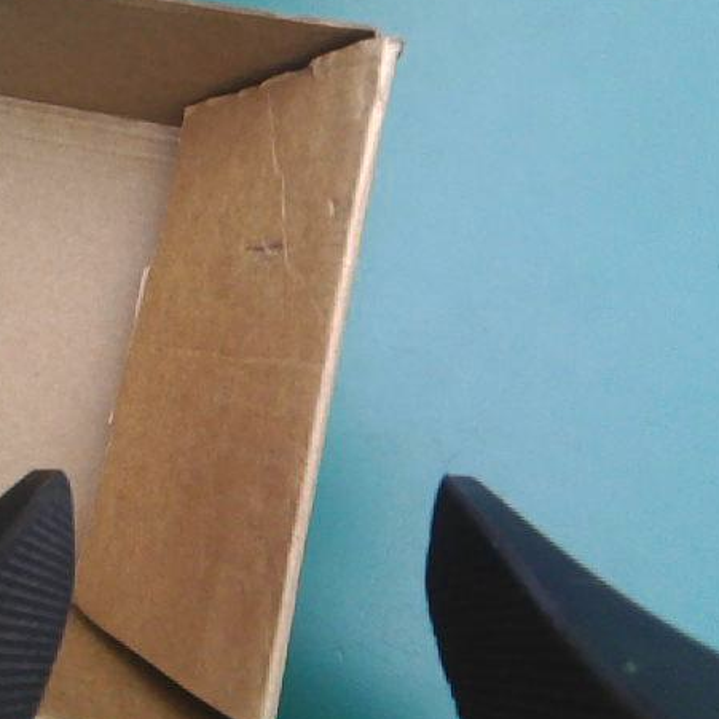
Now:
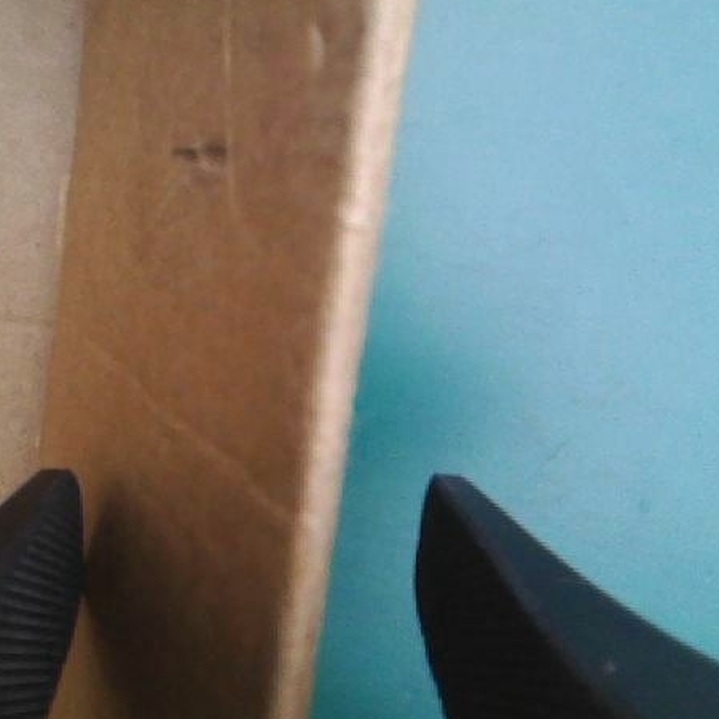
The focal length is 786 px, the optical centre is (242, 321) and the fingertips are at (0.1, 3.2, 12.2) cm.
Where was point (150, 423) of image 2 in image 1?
[228, 367]
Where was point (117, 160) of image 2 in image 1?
[200, 255]
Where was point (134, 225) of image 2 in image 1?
[215, 283]
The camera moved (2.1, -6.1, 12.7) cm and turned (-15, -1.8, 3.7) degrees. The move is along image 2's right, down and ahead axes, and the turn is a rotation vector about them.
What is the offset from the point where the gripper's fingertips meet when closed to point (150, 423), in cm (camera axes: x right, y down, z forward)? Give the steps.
Same point in image 1: (228, 367)
Lens distortion: small
With the camera's turn undone = (228, 367) rotated by (15, 1.8, -3.7) degrees = (249, 159)
Shift in y = 159 - 423 = -264 px
Pixels from centre = 159 - 321 = -162 px
Depth = (focal length * move down - pixels from centre * move ahead) / shift = (786 * (-6.1) - (-162) * 12.7) / (-264) = (-4794.6 - (-2057.4)) / (-264) = -2737.2 / (-264) = 10.4 cm
Right of the camera = (x - centre x) * depth / focal length = (150 - 242) * 10.4 / 786 = -1.2 cm
Down from the camera = (y - centre y) * depth / focal length = (423 - 321) * 10.4 / 786 = 1.3 cm
Offset = (right, down, depth) - fingertips = (-1.2, 1.3, 10.4) - (0.1, 3.2, 12.2) = (-1.3, -1.9, -1.8) cm
Would closing now pinch that exact spot? no
